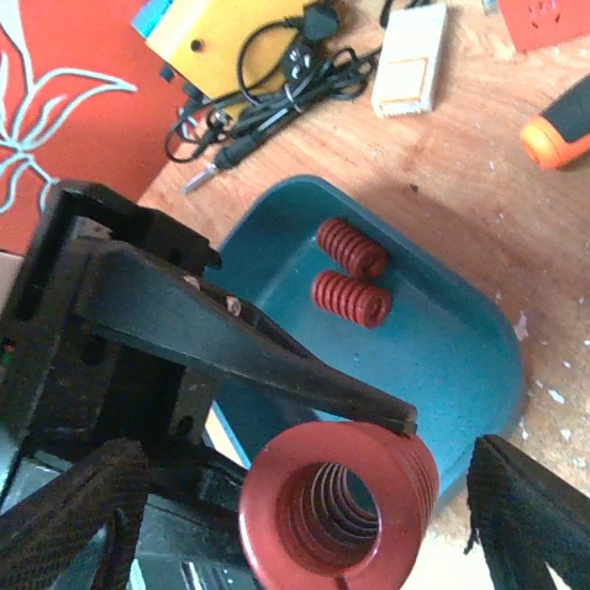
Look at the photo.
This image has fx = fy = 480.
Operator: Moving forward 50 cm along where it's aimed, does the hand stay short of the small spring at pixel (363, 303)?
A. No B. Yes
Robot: A
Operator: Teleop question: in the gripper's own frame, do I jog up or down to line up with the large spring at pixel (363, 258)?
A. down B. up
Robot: A
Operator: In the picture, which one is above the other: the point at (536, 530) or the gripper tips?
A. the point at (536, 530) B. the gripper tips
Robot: B
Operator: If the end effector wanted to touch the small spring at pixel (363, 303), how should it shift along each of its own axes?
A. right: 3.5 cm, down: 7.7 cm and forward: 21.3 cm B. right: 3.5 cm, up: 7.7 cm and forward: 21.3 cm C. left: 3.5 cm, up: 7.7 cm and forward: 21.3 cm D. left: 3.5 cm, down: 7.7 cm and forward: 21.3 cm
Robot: A
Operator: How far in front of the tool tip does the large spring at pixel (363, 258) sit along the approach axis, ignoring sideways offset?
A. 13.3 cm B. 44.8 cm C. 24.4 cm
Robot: C
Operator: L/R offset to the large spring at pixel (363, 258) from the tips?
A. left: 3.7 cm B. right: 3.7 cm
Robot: B
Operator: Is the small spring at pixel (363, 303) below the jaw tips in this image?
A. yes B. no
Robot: B
